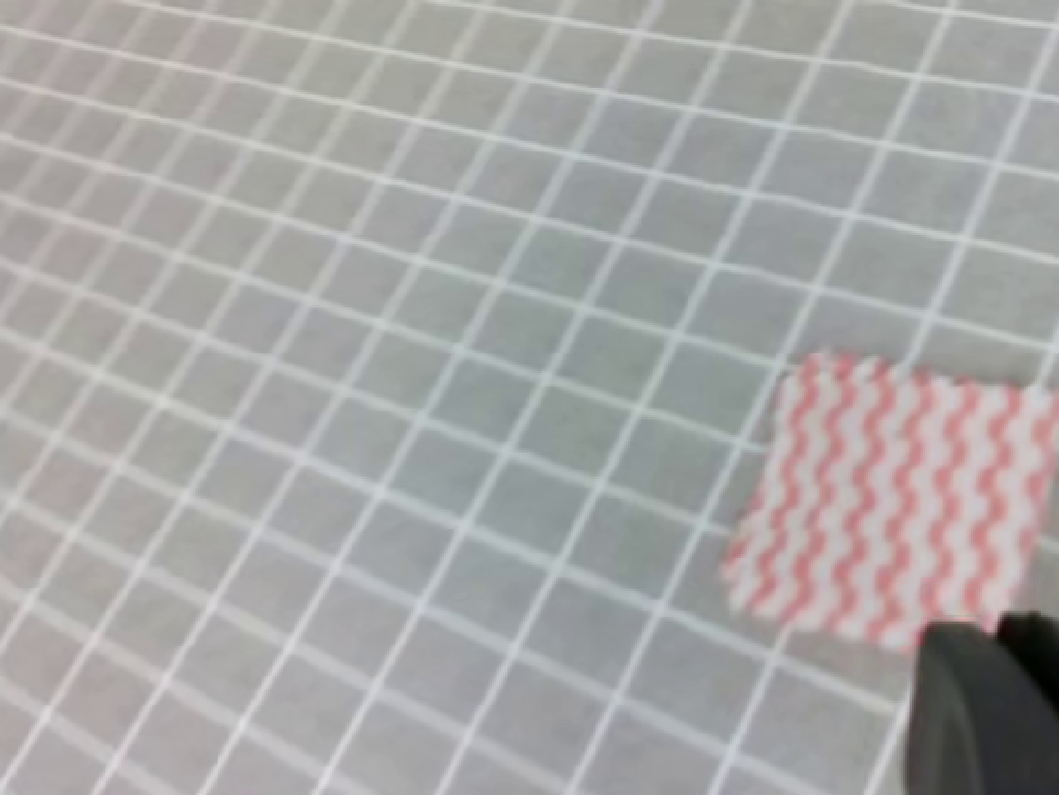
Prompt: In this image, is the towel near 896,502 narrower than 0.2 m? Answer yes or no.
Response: yes

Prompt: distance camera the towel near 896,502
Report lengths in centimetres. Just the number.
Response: 41.2

